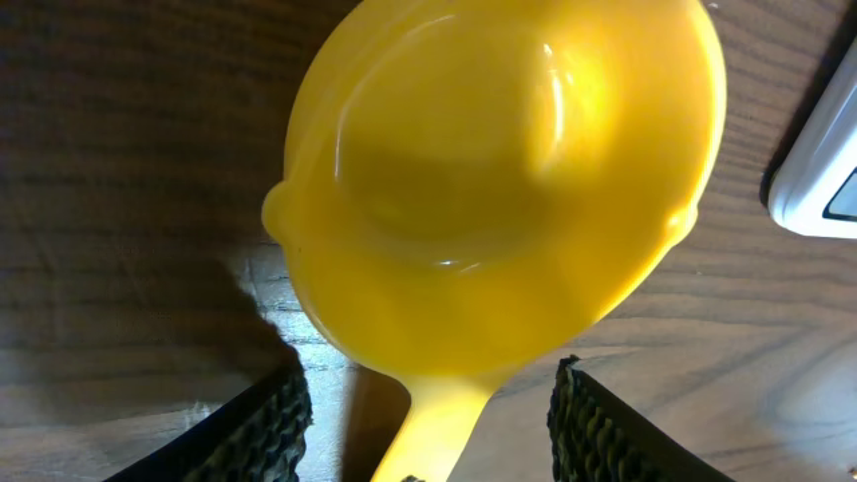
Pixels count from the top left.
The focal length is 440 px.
the scale at <813, 188> is the destination; in depth from the camera, the scoop at <506, 122> goes farther
In image coordinates, the gripper lies on the following side of the scale at <813, 188>: left.
To place the scoop at <506, 122> at the scale at <813, 188>, the robot would have to move it horizontally to the right in the image.
best vertical move in the frame to get closer to the scale at <813, 188>: up
